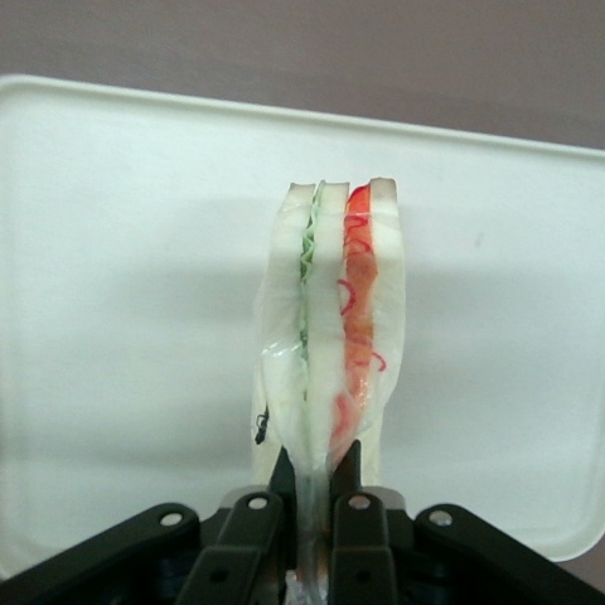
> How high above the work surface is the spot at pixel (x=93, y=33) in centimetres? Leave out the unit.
0.0
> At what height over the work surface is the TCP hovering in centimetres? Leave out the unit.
11.6
